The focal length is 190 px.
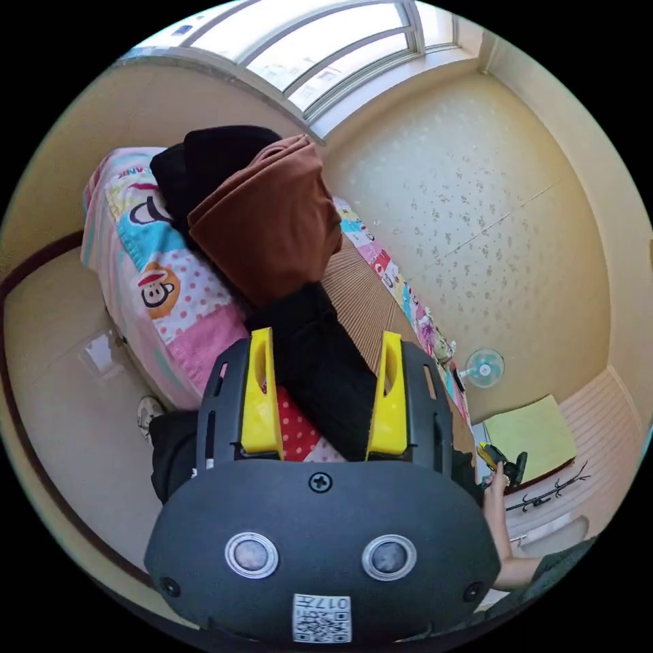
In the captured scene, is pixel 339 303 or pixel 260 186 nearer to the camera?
pixel 260 186

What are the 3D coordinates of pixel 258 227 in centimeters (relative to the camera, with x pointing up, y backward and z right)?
(12.8, -20.3, -8.6)

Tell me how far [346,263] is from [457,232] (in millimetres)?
1203

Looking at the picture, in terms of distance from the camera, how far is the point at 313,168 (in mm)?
267

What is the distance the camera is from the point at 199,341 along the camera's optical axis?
19.8cm

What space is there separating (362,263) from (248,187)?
748 mm

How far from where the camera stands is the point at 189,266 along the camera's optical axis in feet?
0.70

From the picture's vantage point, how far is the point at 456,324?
1500 millimetres

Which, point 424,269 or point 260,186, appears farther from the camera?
point 424,269

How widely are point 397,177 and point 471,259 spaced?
89.7 cm

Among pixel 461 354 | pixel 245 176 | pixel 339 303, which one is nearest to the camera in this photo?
pixel 245 176

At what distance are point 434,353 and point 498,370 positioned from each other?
0.71 meters

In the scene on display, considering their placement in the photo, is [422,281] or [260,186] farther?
[422,281]

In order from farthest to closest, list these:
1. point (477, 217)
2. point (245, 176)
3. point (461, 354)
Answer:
1. point (461, 354)
2. point (477, 217)
3. point (245, 176)

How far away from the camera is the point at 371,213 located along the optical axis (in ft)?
4.59

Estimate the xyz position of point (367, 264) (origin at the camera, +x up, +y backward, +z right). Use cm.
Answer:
(34.8, -92.0, 19.7)

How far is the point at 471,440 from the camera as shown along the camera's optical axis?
3.242 feet

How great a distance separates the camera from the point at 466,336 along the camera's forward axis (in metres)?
1.49

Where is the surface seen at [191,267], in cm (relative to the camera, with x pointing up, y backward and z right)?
(9.0, -21.5, -18.9)

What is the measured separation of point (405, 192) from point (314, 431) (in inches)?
67.39

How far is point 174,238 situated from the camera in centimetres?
20.7

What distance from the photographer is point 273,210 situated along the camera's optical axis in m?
0.21

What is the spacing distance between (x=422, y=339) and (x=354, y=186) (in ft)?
4.45
